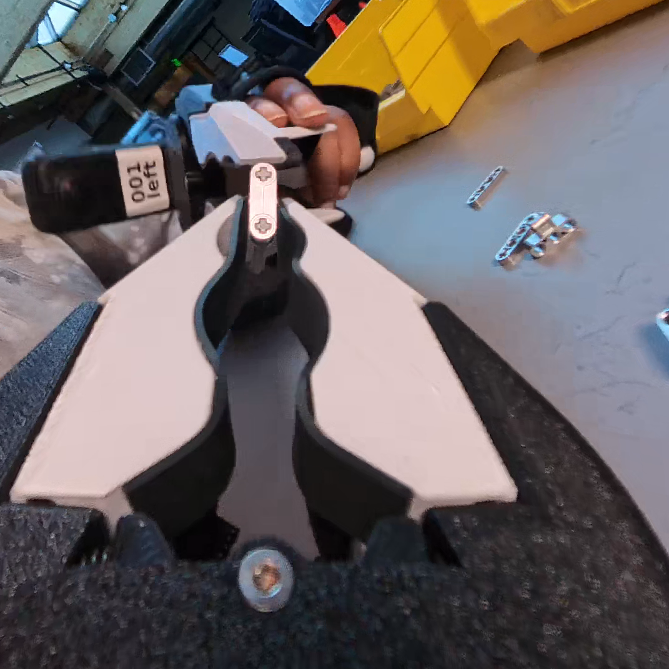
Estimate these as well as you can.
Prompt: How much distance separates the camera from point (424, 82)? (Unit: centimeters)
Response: 40.5 cm

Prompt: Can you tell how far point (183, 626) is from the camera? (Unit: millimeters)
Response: 52 mm

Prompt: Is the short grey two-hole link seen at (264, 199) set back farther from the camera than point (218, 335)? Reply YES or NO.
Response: YES

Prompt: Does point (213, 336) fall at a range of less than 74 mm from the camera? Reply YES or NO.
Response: NO

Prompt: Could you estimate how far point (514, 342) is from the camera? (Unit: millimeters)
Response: 223 mm

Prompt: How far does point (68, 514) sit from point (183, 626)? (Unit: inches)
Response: 0.8 in

